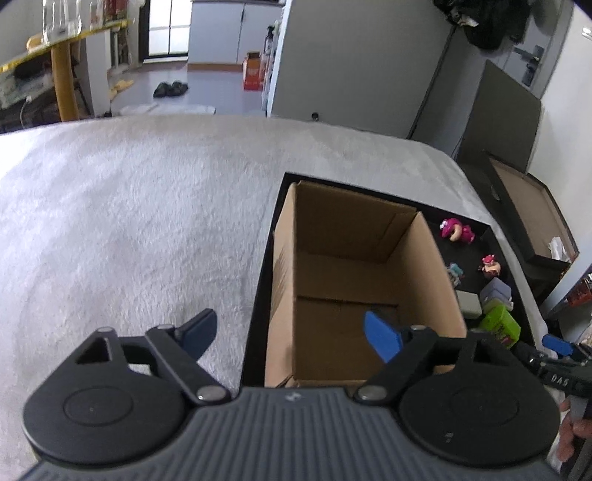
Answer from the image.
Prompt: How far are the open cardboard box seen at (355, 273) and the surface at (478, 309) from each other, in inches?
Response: 7 inches

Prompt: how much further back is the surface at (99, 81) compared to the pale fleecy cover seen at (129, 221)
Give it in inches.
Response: 31 inches

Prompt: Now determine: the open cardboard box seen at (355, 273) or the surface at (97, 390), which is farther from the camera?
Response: the open cardboard box seen at (355, 273)

